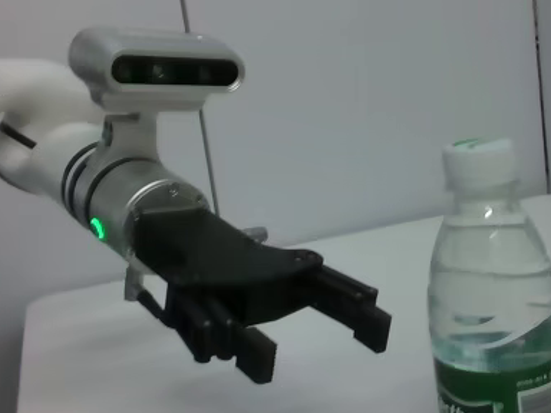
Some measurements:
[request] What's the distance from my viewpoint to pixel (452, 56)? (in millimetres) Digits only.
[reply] 965
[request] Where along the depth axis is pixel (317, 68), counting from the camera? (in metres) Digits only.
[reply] 0.924
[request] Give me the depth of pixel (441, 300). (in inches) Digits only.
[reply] 15.1
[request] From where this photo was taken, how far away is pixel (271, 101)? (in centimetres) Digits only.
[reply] 91.6
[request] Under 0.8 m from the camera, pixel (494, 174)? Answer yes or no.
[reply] yes
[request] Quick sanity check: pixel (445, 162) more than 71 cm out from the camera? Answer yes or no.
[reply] no
